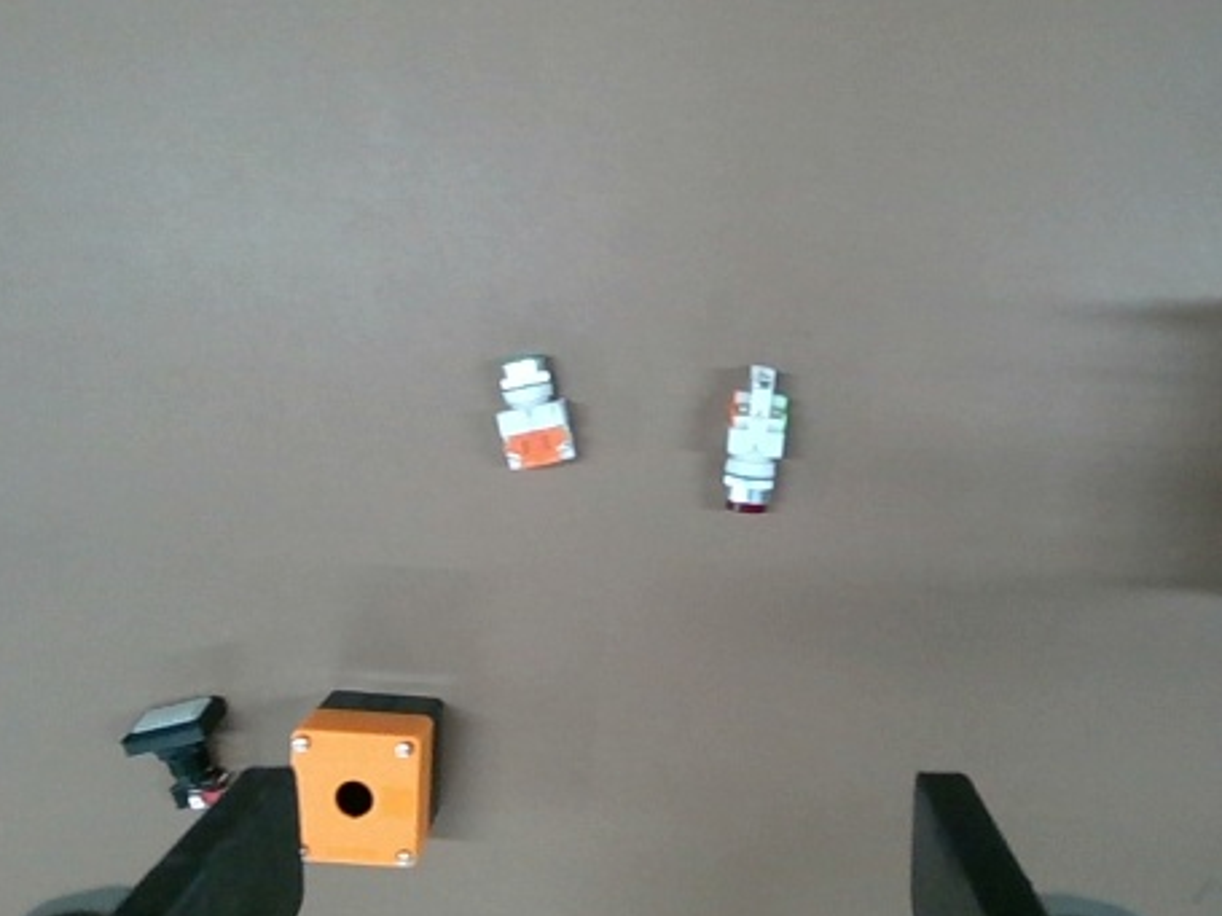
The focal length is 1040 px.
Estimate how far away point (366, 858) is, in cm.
58.3
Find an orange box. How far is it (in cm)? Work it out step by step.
Position in the image: (369, 748)
Endpoints: (359, 864), (369, 695)
Apparent span = √((369 - 359)² + (864 - 695)²) = 169 px
Physical span ≈ 9.5 cm
Depth = focal length × physical span / apparent span = 1040 × 9.5 / 169 = 58.5 cm
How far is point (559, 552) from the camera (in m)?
0.625
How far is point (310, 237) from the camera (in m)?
0.603
